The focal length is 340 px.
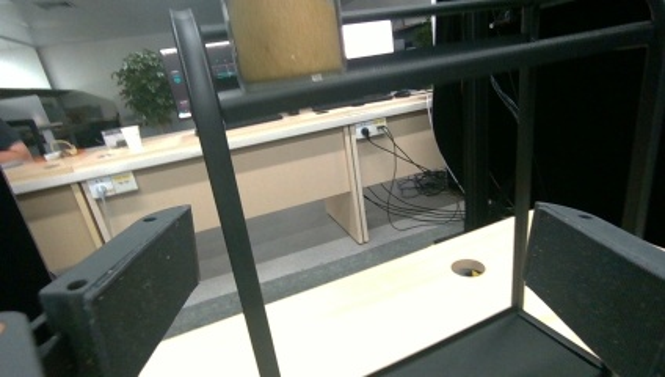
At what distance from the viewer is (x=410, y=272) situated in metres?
0.44

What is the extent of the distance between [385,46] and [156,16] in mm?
3697

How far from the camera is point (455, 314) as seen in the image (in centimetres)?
35.0

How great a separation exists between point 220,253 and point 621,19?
1.94 m

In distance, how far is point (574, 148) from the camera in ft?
3.62

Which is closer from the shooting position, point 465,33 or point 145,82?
point 465,33

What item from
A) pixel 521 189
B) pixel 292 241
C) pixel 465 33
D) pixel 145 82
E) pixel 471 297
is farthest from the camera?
pixel 145 82

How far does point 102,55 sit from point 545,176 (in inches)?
191.97

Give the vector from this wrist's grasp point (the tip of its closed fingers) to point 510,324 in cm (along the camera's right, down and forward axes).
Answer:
(15.5, 11.7, 19.9)

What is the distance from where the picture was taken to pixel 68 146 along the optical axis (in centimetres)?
158.9

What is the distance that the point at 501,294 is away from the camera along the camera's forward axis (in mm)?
368

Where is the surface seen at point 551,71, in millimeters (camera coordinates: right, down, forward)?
(736, -396, 1138)

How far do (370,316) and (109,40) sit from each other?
5.04 metres

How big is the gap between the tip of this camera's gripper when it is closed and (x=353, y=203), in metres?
1.49

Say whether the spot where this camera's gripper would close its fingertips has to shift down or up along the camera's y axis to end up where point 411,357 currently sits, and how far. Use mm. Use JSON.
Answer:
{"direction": "down", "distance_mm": 139}

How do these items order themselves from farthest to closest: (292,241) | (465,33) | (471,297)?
(292,241)
(465,33)
(471,297)

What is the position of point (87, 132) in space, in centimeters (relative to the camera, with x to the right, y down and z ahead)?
(-285.5, -65.7, 392.8)

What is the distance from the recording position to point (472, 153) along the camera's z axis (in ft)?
4.17

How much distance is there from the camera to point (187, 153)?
1.35 m

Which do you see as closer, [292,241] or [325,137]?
[325,137]

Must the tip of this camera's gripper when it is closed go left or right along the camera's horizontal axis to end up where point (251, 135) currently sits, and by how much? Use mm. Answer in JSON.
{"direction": "left", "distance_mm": 336}

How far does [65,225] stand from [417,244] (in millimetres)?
1492

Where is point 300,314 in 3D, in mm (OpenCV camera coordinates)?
(-37, 144, 391)

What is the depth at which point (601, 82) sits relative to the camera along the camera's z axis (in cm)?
100.7

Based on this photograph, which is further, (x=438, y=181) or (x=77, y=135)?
(x=77, y=135)

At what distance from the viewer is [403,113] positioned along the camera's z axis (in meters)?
1.57

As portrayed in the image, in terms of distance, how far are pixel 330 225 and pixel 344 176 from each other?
1.625 ft
